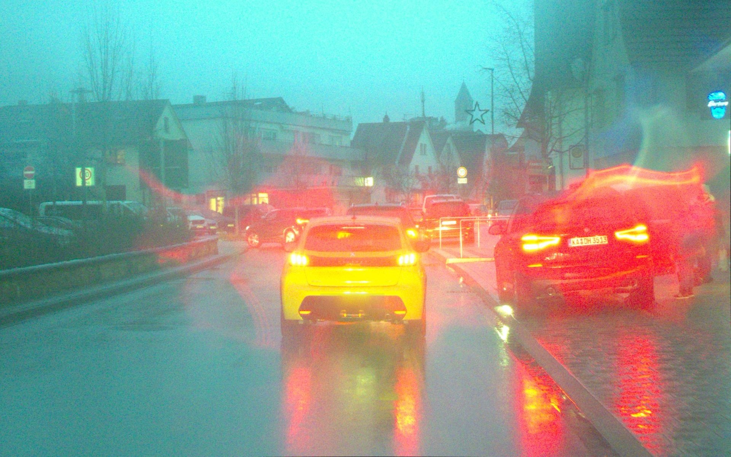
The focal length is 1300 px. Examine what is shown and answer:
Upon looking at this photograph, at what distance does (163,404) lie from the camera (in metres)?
10.1

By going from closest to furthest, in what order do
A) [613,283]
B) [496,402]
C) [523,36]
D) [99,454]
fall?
[99,454] → [496,402] → [613,283] → [523,36]

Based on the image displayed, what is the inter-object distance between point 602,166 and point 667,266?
30.8m

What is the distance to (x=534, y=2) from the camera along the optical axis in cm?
2263

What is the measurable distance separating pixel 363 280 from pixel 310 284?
1.94 ft

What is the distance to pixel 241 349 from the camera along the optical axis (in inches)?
549

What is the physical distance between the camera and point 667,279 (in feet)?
55.7

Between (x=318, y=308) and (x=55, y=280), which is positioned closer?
(x=318, y=308)

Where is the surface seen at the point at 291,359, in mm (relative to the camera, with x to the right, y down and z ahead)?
(-800, 1515, 14633)

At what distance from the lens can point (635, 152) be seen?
122 feet

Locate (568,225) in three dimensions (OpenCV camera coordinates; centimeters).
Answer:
(268, 2, 1701)

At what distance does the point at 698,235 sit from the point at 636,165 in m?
19.5

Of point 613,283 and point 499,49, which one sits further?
point 499,49

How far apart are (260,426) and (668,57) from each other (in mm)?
27367

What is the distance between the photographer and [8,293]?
61.7 feet

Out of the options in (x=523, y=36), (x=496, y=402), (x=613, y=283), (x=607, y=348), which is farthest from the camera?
(x=523, y=36)

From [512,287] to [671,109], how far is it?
15597 mm

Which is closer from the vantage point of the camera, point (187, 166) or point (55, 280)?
point (55, 280)

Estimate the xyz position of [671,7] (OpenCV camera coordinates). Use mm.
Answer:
(8501, -5931, 35969)

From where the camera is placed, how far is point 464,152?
77329 mm

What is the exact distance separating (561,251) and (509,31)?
6.22m

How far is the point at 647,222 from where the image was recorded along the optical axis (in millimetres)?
17003

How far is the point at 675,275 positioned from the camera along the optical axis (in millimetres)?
16950
